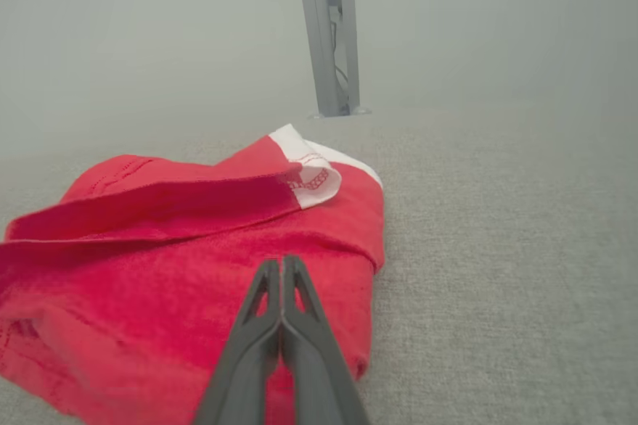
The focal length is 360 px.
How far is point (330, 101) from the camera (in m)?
0.60
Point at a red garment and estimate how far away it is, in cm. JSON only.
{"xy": [109, 286], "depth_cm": 13.2}
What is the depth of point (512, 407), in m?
0.12
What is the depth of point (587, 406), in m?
0.11
